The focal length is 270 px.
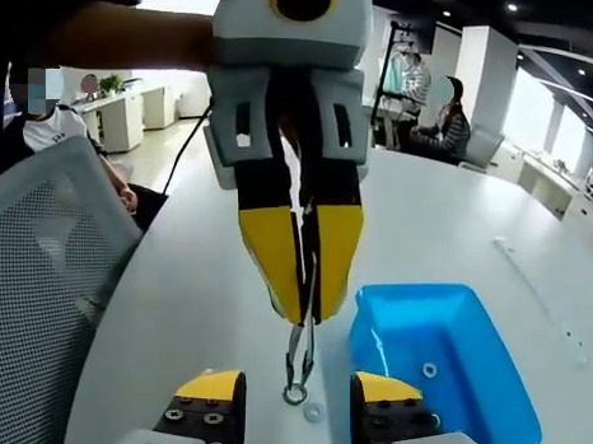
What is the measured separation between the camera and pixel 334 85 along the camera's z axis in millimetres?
129

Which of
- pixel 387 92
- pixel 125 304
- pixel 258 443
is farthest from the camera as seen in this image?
pixel 387 92

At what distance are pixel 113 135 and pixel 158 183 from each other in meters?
1.492

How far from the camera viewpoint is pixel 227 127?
0.114 metres

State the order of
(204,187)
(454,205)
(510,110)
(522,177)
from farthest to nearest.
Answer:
1. (510,110)
2. (522,177)
3. (454,205)
4. (204,187)

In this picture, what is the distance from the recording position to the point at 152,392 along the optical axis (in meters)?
0.149

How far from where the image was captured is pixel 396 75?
162.2cm

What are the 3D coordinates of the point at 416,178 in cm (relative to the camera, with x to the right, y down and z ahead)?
(28.7, -11.0, 59.8)

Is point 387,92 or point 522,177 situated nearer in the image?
point 387,92

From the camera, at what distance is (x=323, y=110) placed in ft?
0.410

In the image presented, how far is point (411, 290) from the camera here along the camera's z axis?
0.206 metres

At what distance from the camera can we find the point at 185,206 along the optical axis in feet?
1.226

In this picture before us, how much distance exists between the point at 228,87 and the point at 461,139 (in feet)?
6.920

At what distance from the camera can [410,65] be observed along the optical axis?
1.665 meters

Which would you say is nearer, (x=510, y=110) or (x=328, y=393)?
(x=328, y=393)

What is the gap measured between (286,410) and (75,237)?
265 mm

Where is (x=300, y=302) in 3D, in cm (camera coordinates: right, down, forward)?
(0.2, 3.1, 10.1)

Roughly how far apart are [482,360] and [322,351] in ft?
0.475

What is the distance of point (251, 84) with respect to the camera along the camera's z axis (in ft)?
0.398

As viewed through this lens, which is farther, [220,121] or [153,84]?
[153,84]

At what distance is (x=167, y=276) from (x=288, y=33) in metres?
0.245

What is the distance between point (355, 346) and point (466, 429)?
0.126 metres

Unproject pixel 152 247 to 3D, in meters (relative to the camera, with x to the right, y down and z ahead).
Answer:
(-0.173, 0.026, 0.289)
